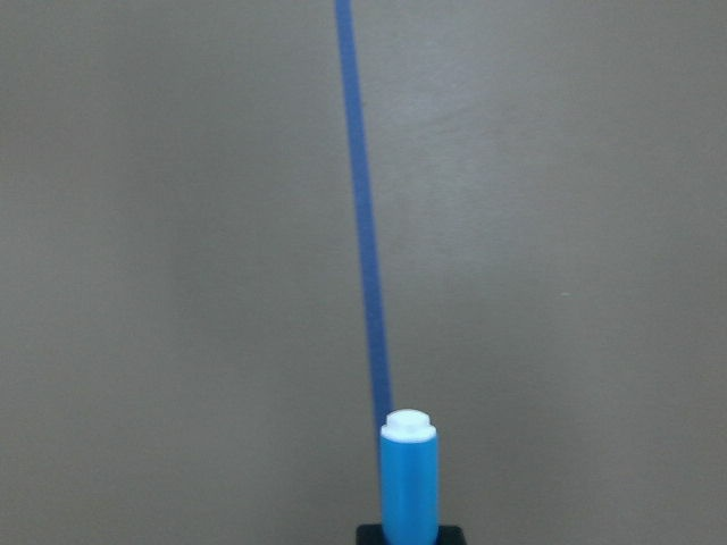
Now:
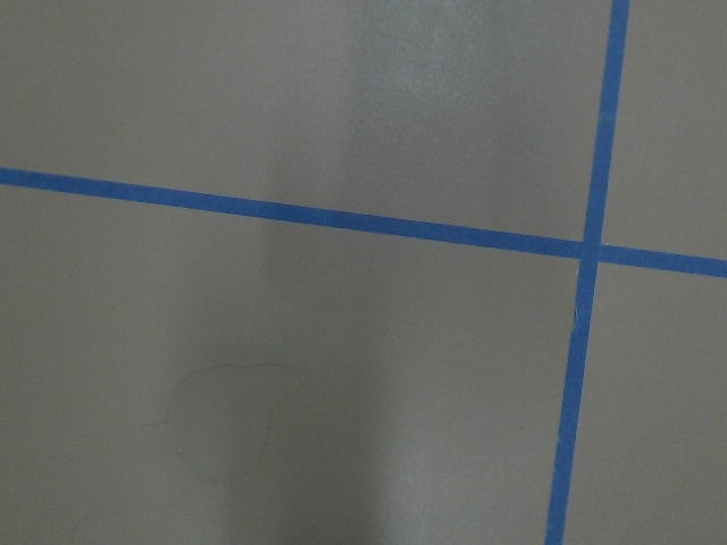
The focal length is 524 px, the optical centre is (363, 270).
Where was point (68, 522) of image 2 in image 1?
out of view
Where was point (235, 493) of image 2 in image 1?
out of view
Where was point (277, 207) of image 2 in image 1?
out of view
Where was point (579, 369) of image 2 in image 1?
out of view
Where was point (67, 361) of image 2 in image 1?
out of view
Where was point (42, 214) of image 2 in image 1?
out of view
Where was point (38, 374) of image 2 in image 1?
out of view
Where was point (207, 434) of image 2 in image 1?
out of view
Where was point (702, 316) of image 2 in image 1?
out of view
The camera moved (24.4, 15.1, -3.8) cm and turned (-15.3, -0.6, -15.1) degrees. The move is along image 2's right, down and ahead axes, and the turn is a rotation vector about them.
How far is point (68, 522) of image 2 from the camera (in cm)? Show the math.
Same point in image 1: out of view, so can't triangulate
Depth ≈ 31.1 cm
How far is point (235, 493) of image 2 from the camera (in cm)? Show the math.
Same point in image 1: out of view, so can't triangulate
Depth ≈ 30.7 cm
